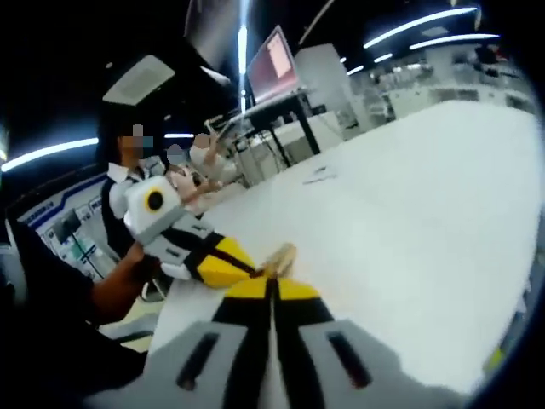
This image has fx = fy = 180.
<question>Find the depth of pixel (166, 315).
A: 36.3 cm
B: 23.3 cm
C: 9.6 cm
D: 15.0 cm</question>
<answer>D</answer>
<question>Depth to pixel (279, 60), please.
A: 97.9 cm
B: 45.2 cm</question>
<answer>B</answer>
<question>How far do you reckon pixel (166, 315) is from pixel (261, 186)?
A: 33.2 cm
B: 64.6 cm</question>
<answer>A</answer>
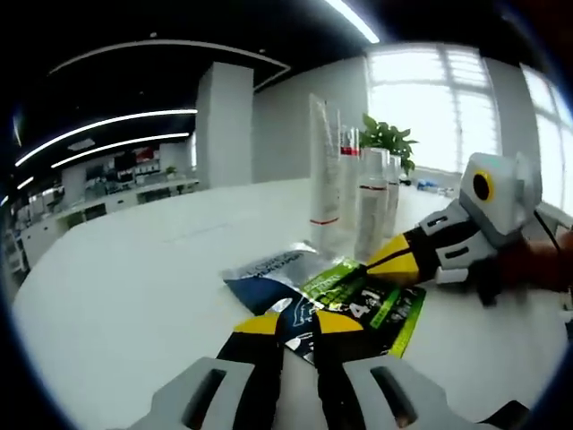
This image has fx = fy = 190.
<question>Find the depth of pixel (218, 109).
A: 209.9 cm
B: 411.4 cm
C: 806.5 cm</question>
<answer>A</answer>
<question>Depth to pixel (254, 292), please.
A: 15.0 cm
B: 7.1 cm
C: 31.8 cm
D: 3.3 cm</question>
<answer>A</answer>
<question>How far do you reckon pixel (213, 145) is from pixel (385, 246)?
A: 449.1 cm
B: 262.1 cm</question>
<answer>B</answer>
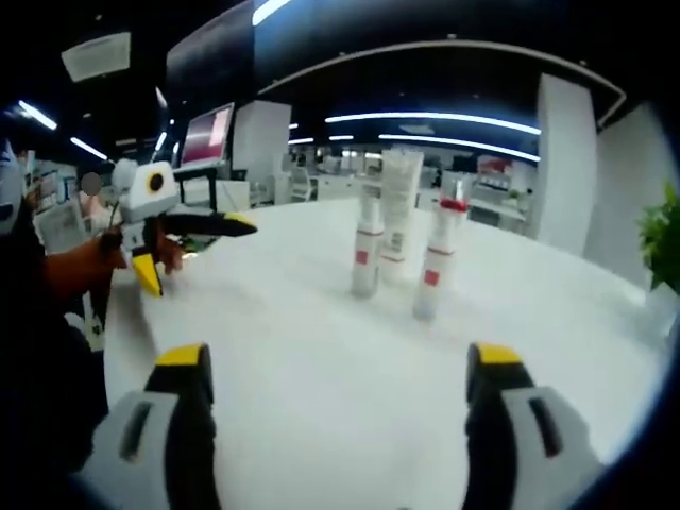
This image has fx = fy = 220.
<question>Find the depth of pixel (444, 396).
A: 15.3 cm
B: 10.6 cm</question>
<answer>A</answer>
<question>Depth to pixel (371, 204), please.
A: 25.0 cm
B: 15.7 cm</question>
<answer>A</answer>
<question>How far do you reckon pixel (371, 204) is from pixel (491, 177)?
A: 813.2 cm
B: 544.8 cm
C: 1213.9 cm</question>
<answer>B</answer>
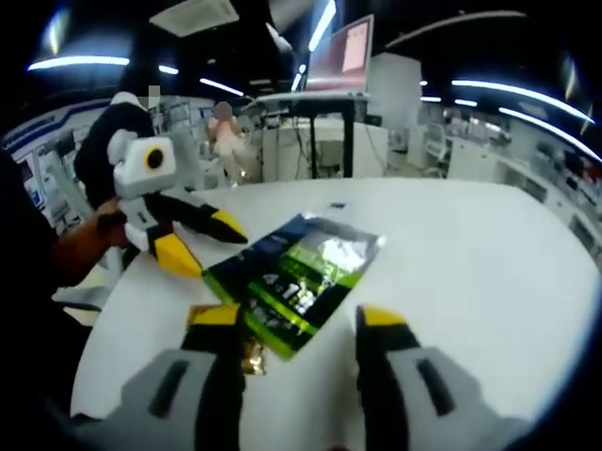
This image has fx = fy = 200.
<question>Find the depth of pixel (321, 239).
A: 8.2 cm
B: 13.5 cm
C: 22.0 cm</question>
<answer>C</answer>
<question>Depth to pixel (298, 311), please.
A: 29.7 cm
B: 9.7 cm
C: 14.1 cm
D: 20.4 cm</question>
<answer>C</answer>
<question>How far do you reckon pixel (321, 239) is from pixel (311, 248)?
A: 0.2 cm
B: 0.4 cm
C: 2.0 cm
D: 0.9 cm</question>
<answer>C</answer>
